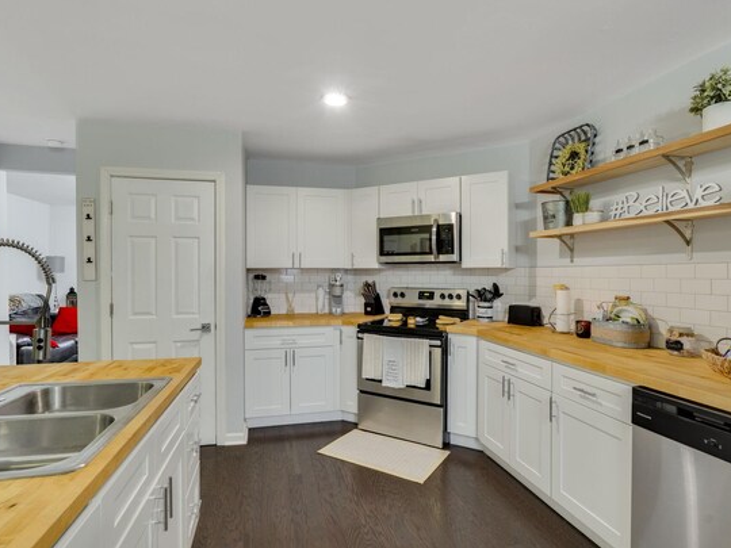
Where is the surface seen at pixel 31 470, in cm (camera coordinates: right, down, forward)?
(-73, 43, 93)

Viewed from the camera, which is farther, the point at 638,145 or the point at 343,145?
the point at 343,145

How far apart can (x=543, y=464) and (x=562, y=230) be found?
1.42 metres

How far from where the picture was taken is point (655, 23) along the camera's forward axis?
181 cm

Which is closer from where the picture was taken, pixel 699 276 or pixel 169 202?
pixel 699 276

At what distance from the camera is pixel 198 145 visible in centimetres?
316

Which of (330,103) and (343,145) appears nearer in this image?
(330,103)

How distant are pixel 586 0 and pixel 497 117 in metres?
1.26

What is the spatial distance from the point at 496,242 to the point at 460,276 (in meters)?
0.55

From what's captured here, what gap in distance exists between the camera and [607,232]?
8.59 ft

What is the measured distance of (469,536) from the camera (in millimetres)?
2089

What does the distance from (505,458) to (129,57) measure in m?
3.13

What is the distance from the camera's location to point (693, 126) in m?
2.10

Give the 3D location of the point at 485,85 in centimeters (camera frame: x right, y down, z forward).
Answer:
(70, -110, 242)

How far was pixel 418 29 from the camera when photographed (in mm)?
1862

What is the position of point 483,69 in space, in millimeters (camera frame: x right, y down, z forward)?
(641, -1101, 2227)

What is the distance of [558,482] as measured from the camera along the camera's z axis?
214cm

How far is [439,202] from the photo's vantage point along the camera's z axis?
3515 mm

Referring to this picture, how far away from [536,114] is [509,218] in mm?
793

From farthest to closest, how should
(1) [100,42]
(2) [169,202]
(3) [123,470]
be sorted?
(2) [169,202], (1) [100,42], (3) [123,470]

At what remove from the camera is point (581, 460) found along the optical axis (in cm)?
199

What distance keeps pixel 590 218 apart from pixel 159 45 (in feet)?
8.33

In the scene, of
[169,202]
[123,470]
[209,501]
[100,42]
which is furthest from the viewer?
[169,202]
